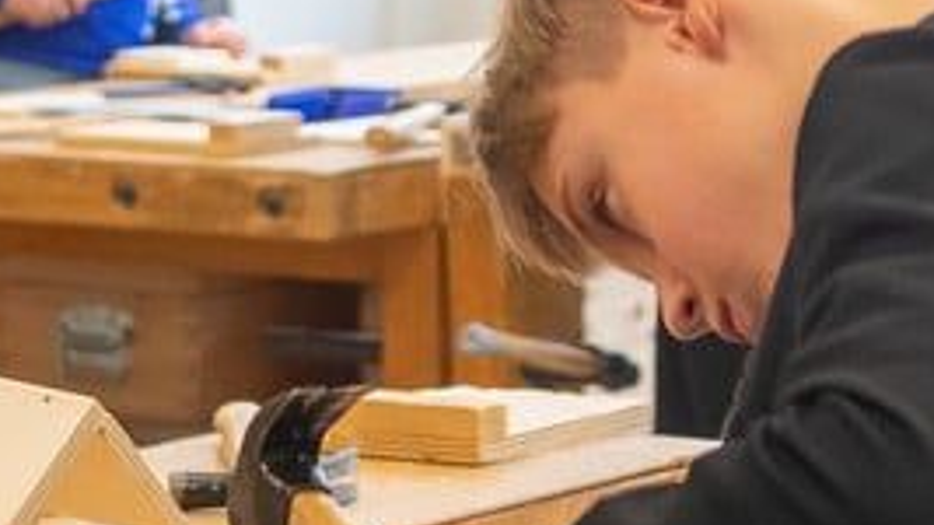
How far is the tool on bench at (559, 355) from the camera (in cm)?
496.9
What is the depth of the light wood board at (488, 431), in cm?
336.5
